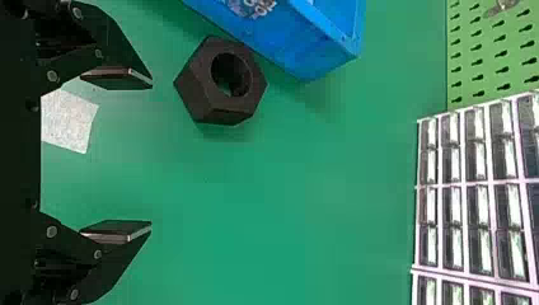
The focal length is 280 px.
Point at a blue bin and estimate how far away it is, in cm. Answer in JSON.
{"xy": [304, 33], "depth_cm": 34.1}
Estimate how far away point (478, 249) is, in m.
0.456
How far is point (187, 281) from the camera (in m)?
0.284
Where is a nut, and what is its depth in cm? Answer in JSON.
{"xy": [218, 93], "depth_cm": 28.1}
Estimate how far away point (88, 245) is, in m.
0.102
